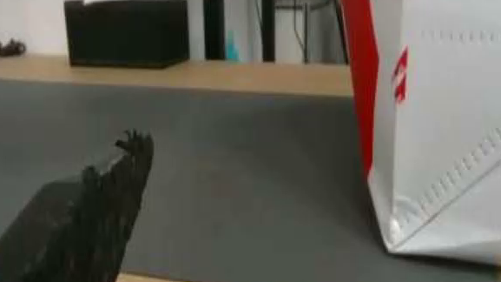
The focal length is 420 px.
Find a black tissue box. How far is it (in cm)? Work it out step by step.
Location: (136, 32)
Edges: (66, 35), (187, 32)
Span in the image = sqrt((187 - 66)^2 + (35 - 32)^2) = 121 px
Actual span: about 22.5 cm
Depth = focal length * actual span / span in the image = 420 * 22.5 / 121 = 78.1 cm
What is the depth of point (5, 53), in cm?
92.0
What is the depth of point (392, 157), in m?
0.260
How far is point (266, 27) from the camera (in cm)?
151.6
